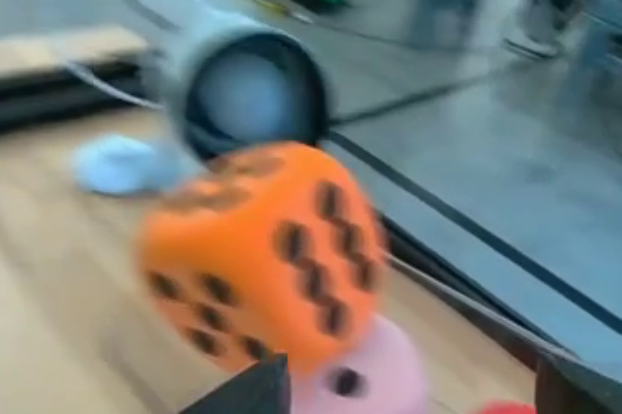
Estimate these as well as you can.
If you reflected this image in a mirror held along its bottom edge, would the reflection show the pink die at [357, 409] to the right or left of the table-top orange die at [260, 239]?
right
If your gaze crosses the photo side to side and lands on the table-top orange die at [260, 239] later than the pink die at [357, 409], which edge is it heading toward, left or right?
left
